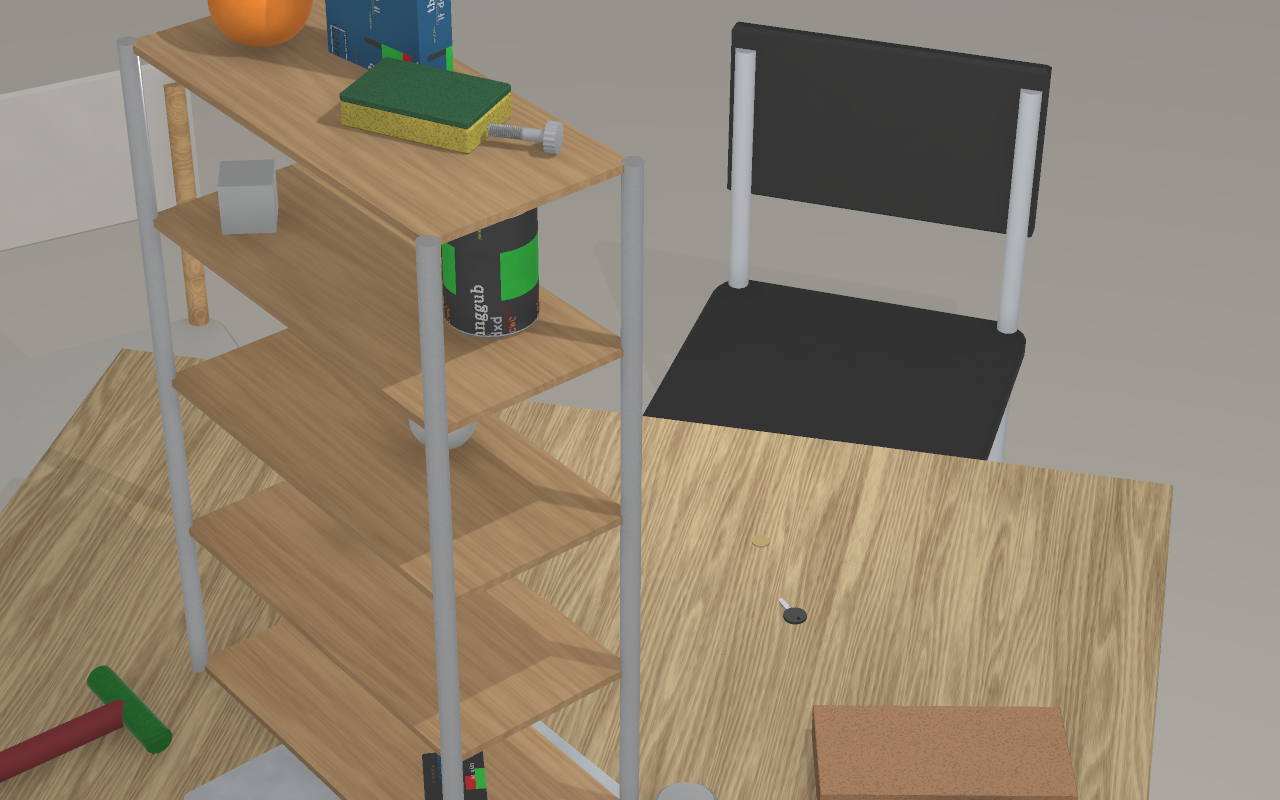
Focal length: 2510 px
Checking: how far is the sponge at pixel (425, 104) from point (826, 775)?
0.71 m.
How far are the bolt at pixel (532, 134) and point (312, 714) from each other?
0.69 m.
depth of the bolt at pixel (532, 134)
1.83 m.
